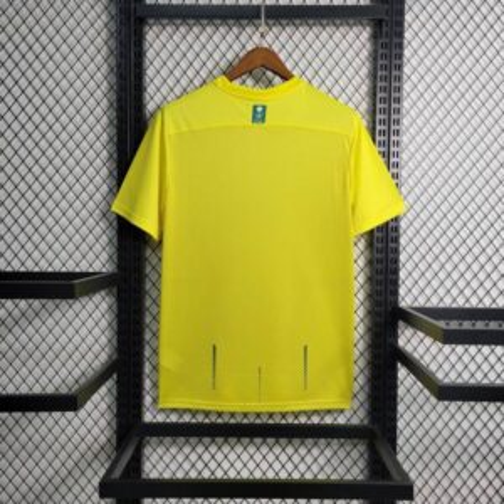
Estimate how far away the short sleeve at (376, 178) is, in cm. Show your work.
Endpoints: (359, 116), (362, 233)
Actual span ≈ 26.3 cm
Span in the image = √((362 - 359)² + (233 - 116)²) = 117 px
Focal length ≈ 500 px
Distance from the camera = focal length × actual span / span in the image = 500 × 26.3 / 117 = 112.4 cm
